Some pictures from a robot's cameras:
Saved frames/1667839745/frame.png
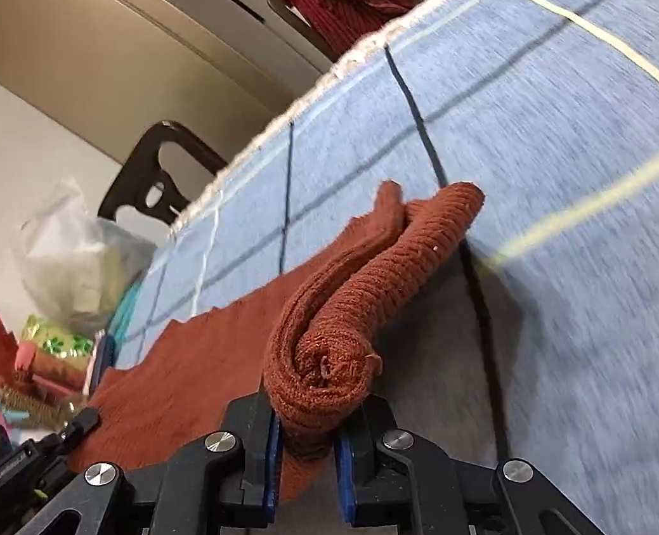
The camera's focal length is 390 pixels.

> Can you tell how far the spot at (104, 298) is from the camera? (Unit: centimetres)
83.5 cm
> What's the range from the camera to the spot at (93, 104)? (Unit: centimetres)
104.2 cm
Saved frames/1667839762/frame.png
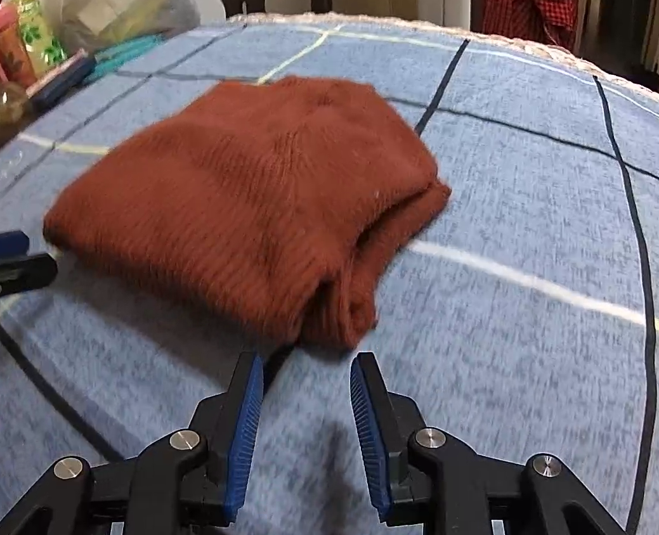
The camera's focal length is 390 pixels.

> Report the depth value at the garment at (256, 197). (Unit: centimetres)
16.5 cm
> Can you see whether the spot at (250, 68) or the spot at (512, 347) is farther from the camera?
the spot at (250, 68)
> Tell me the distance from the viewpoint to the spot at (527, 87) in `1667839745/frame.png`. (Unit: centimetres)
22.0 cm
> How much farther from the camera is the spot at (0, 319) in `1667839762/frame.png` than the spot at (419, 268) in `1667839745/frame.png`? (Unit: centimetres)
4.6 cm
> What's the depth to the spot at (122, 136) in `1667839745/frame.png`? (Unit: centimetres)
114.7 cm
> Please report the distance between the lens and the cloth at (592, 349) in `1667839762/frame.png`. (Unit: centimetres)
14.1 cm
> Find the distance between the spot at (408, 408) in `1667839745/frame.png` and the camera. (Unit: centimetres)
17.9 cm
